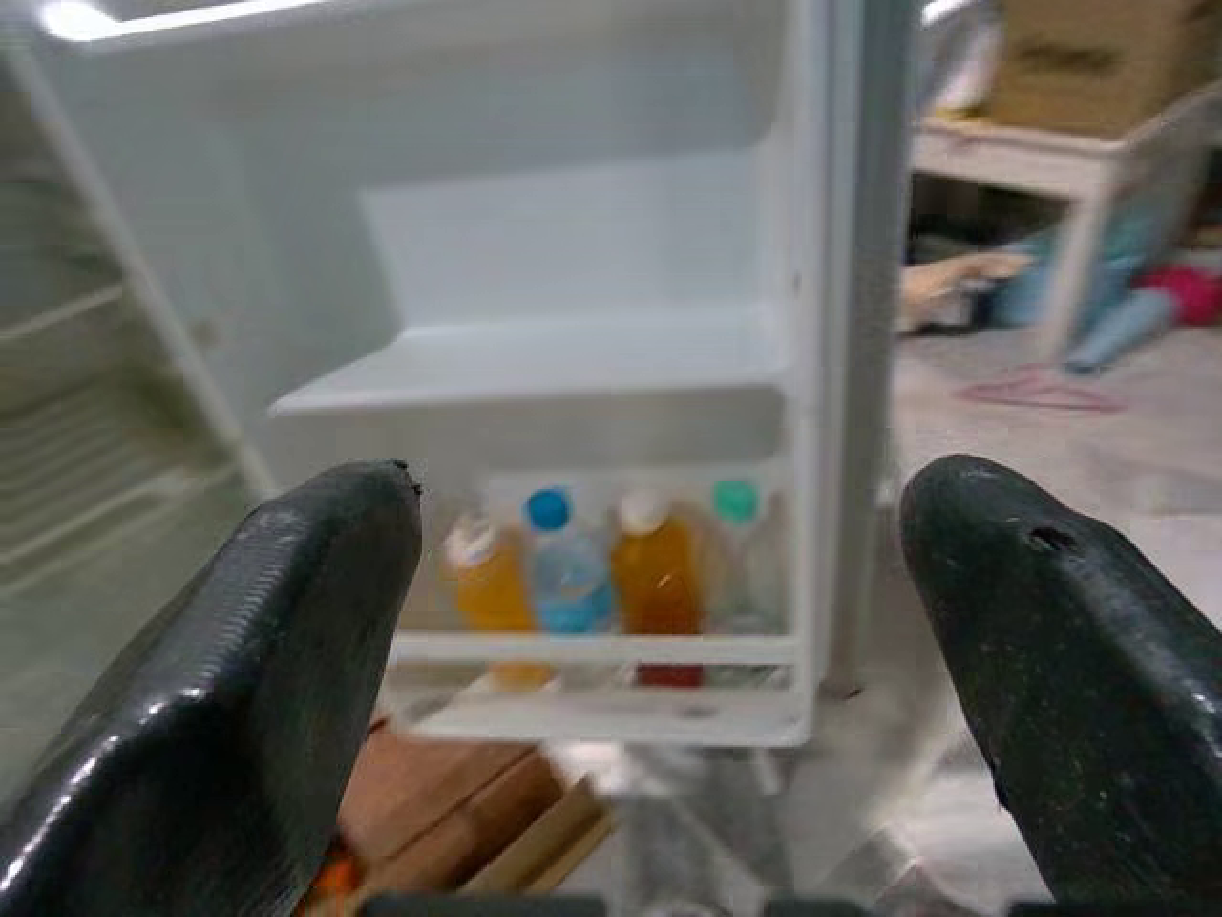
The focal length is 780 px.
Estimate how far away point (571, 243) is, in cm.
45.2
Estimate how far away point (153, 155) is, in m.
0.390
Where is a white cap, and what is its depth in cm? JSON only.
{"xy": [642, 507], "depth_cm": 54.8}
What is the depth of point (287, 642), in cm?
6.4
